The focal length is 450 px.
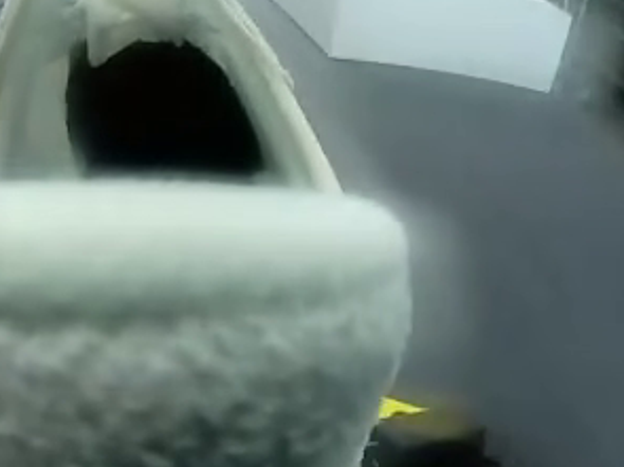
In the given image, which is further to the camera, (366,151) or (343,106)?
(343,106)

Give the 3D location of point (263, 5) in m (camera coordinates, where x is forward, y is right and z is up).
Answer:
(0.473, -0.041, 0.264)

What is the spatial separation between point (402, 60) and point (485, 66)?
0.102 meters

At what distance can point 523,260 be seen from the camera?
0.215 metres

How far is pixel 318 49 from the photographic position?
1.231 ft

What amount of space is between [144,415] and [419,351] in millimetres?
139

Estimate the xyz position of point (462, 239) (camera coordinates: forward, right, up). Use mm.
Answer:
(215, 76, -3)

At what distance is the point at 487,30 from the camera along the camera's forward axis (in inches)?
15.13

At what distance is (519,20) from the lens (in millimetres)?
385

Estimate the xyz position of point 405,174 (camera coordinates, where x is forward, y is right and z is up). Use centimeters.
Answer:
(24.7, 5.4, 3.2)

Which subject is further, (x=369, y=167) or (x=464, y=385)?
(x=369, y=167)

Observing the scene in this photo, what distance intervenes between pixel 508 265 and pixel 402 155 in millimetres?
92

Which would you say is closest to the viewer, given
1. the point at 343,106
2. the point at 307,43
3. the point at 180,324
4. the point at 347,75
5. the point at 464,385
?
the point at 180,324

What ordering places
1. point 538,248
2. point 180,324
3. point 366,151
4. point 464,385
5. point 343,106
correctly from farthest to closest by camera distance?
point 343,106, point 366,151, point 538,248, point 464,385, point 180,324

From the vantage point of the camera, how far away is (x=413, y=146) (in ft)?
0.897

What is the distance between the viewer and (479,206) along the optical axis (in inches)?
9.49

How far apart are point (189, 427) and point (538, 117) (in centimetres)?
43.8

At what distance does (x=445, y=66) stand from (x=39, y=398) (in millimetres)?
437

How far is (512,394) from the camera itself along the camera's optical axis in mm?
155

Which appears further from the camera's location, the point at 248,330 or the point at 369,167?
the point at 369,167

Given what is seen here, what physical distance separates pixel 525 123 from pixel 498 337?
0.843 ft

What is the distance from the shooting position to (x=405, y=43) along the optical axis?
37.2cm

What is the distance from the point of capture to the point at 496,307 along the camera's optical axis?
187 mm
